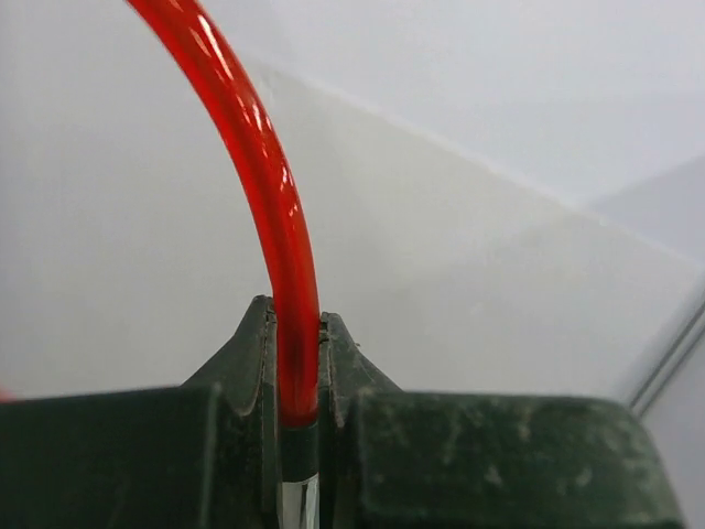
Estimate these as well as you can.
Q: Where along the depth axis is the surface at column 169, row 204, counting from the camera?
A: Roughly 0.558 m.
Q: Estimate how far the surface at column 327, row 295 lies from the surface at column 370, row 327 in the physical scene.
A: Roughly 0.091 m.
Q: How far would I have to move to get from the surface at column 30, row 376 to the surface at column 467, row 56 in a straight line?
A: Roughly 0.694 m.
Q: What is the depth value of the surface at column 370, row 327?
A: Roughly 0.714 m.
